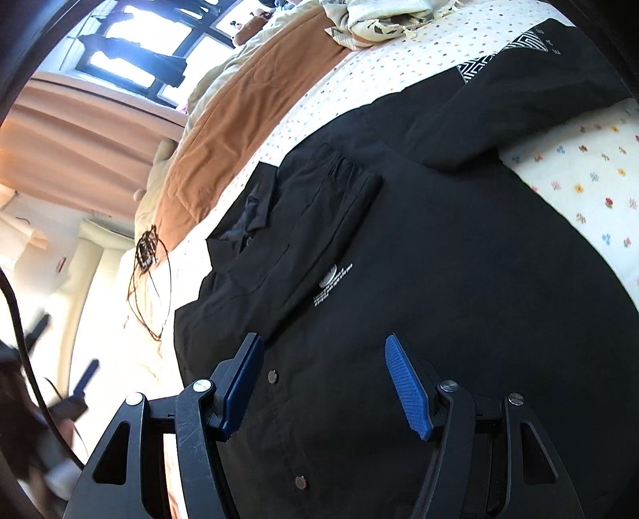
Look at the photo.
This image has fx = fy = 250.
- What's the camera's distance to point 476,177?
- 12.6 cm, roughly.
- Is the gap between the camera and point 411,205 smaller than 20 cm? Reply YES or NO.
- YES.
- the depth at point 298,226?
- Roughly 25.5 cm from the viewpoint.
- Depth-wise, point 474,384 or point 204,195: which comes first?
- Point 474,384 sits closer.
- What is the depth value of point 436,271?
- 13.3 cm, roughly.
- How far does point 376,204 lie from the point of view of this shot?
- Around 18.4 cm.
